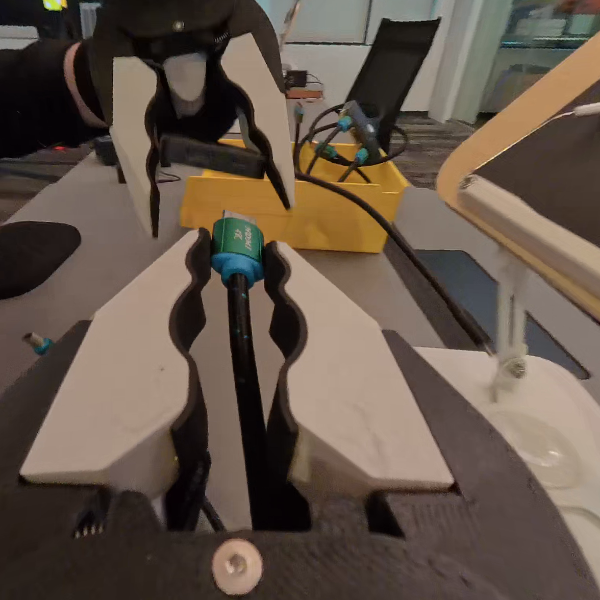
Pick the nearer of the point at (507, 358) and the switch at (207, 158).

the switch at (207, 158)

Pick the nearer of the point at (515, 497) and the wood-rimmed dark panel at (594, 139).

the point at (515, 497)

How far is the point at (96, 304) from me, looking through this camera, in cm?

43.8 cm

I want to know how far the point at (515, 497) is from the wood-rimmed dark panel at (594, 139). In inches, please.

11.6 in

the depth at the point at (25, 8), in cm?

286.2 cm

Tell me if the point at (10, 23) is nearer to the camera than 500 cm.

yep

